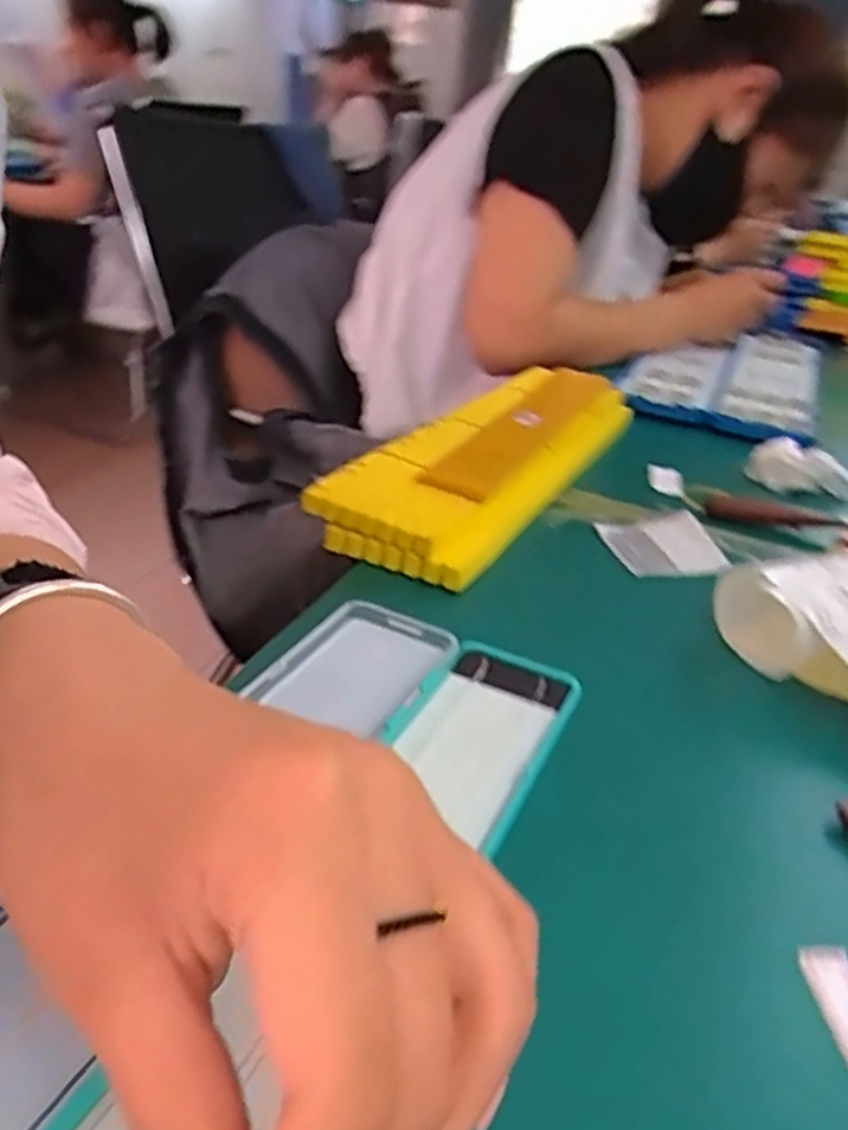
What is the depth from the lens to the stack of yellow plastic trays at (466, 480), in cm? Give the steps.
Edges: (327, 550), (618, 389)
True size across the line of sight ~ 22.8 cm
Apparent size = sqrt((618 - 327)**2 + (550 - 389)**2) = 333 px
Focal length ~ 840 px
Distance = focal length * true size / apparent size = 840 * 22.8 / 333 = 57.5 cm
